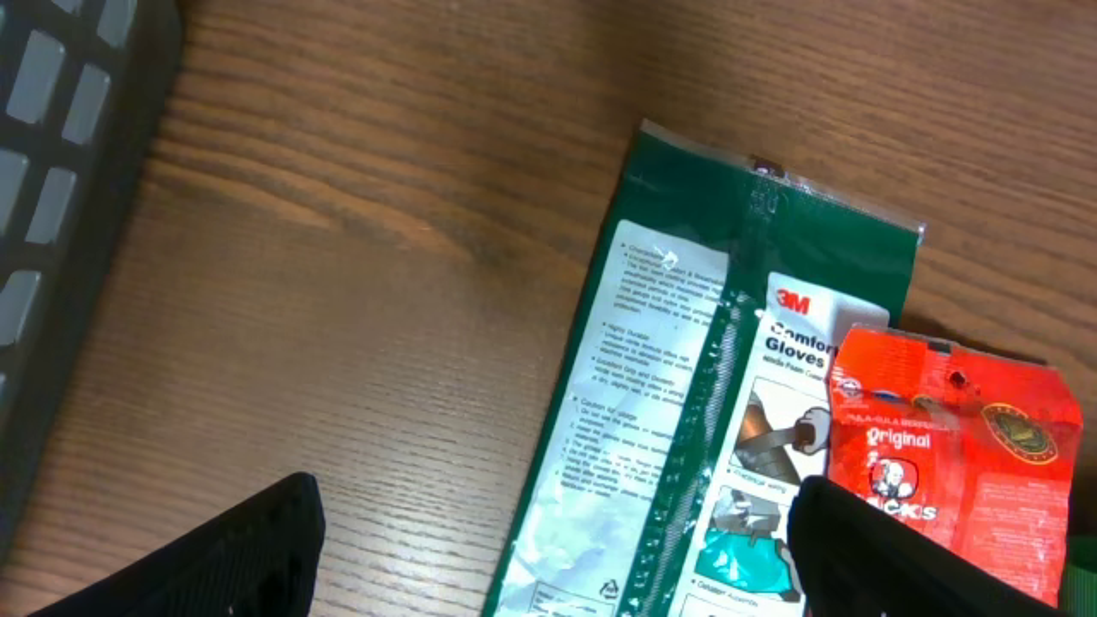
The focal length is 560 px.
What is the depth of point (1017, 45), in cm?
26.7
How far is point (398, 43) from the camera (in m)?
0.249
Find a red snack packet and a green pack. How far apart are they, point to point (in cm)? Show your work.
Red snack packet: at (957, 419), depth ≈ 22.6 cm
Green pack: at (744, 264), depth ≈ 24.5 cm
Difference in the image plane ≈ 10.4 cm
Depth difference = 24.5 − 22.6 = 1.9 cm
Total distance = √(difference in the image plane² + depth difference²) = √(10.4² + 1.9²) = 10.6 cm
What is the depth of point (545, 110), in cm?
25.2
